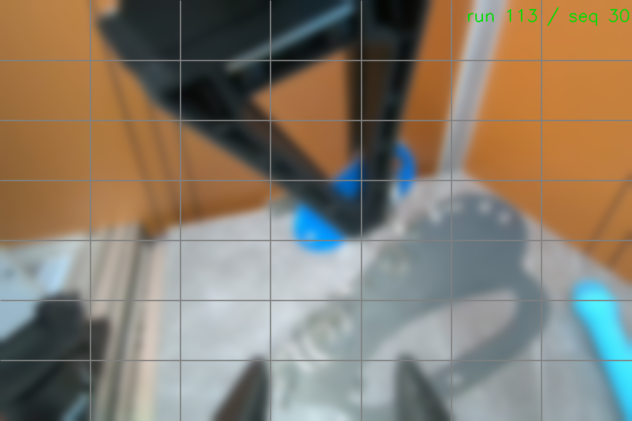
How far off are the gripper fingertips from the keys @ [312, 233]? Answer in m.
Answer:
~0.041m
